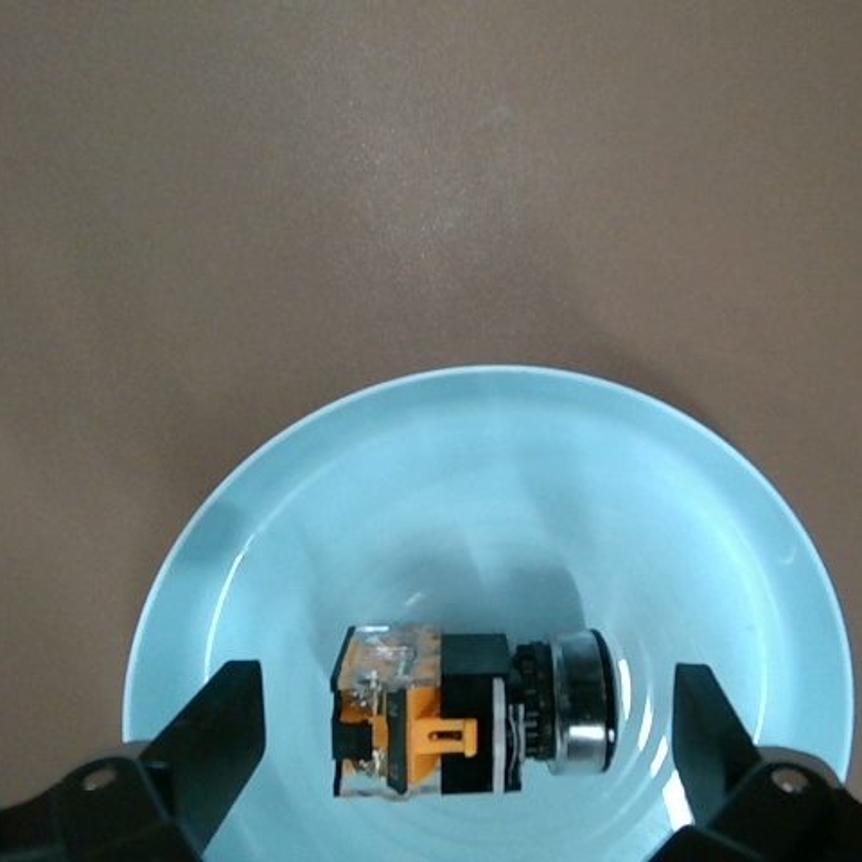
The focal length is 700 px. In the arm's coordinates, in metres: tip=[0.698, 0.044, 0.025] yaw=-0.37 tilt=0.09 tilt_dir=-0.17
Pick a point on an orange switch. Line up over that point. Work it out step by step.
Orange switch: at (473, 708)
Going straight down, the gripper lands at: (468, 701)
Gap right in the picture ≈ 0.002 m
Gap up in the picture ≈ -0.002 m
Picture right, in the arm's axes = (cos(yaw), sin(yaw)) = (cos(-0.37), sin(-0.37)) = (0.932, -0.362)
Picture up, in the arm's axes = (-sin(yaw), cos(yaw)) = (0.362, 0.932)
Move = gap right * picture right + gap up * picture up = 0.002 * (0.932, -0.362) + (-0.002) * (0.362, 0.932) = (0.001, -0.003) m
New position = tip + move = (0.698, 0.044) + (0.001, -0.003) = (0.699, 0.041) m
Length of the move = sqrt(0.001^2 + (-0.003)^2) = 0.003 m
Lined up before the move (within 0.02 m)? 0.003 < 0.02, so yes
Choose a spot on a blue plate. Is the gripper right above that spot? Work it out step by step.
Blue plate: at (686, 485)
Going straight down, the gripper lands at: (468, 701)
Gap right in the picture ≈ 0.061 m
Gap up in the picture ≈ 0.047 m
Picture right, in the arm's axes = (cos(yaw), sin(yaw)) = (cos(-0.37), sin(-0.37)) = (0.932, -0.362)
Picture up, in the arm's axes = (-sin(yaw), cos(yaw)) = (0.362, 0.932)
Move = gap right * picture right + gap up * picture up = 0.061 * (0.932, -0.362) + 0.047 * (0.362, 0.932) = (0.074, 0.022) m
New position = tip + move = (0.698, 0.044) + (0.074, 0.022) = (0.772, 0.066) m
Length of the move = sqrt(0.074^2 + 0.022^2) = 0.077 m
Lined up (within 0.02 m)? 0.077 >= 0.02, so no
